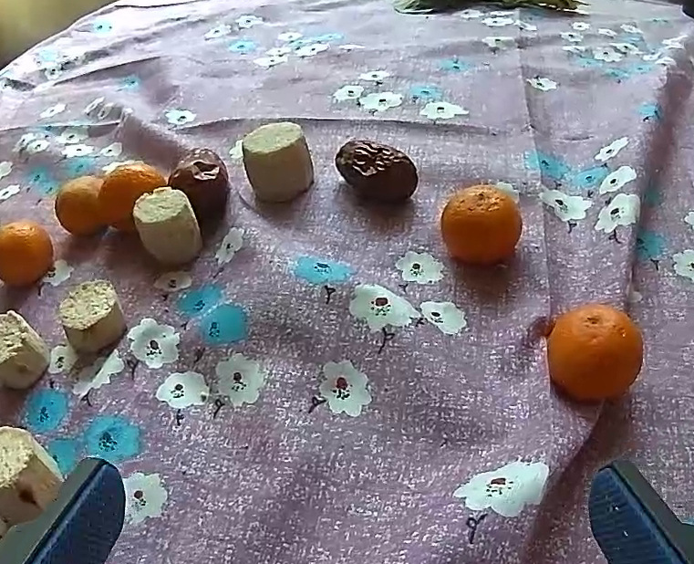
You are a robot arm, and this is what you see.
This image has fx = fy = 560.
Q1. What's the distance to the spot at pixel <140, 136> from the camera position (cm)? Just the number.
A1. 34.1

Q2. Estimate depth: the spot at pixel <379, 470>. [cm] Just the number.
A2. 17.3

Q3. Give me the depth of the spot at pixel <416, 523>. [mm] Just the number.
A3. 142

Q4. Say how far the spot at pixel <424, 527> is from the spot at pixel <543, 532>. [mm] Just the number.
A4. 42

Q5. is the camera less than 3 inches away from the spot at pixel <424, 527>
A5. No

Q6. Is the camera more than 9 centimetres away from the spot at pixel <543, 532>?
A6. Yes

